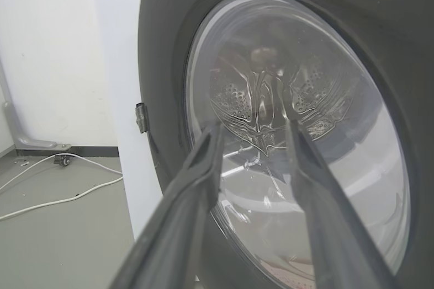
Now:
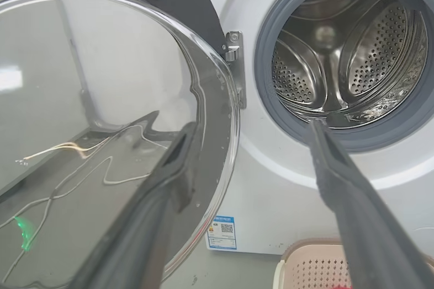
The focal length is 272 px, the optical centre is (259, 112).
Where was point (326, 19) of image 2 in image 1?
[270, 39]
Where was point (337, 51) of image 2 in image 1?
[280, 70]
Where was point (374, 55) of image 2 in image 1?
[315, 75]
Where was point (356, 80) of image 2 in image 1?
[299, 99]
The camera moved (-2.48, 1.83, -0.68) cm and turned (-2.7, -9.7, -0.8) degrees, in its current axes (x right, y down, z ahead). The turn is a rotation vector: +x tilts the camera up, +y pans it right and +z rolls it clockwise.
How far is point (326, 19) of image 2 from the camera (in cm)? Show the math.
Same point in image 1: (270, 39)
Lens distortion: small
With the camera's turn undone = (270, 39) rotated by (2.7, 9.7, 0.8) degrees = (319, 24)
Disparity in x = 319 - 326 = -7 px, too small to triangulate
Depth ≈ 79.3 cm
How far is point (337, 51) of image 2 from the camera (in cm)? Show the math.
Same point in image 1: (280, 70)
Lens distortion: small
With the camera's turn undone = (280, 70) rotated by (2.7, 9.7, 0.8) degrees = (329, 56)
Disparity in x = 329 - 337 = -8 px, too small to triangulate
Depth ≈ 83.0 cm
